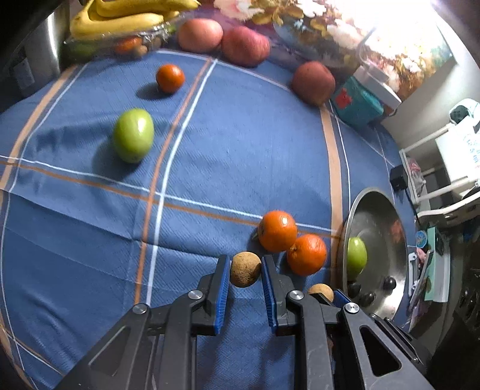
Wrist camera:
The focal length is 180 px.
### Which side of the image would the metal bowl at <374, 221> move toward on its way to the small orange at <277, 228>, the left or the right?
left

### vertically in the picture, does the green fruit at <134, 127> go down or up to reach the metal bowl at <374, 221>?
down

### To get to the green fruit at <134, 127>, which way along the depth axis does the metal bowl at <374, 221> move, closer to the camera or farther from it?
closer

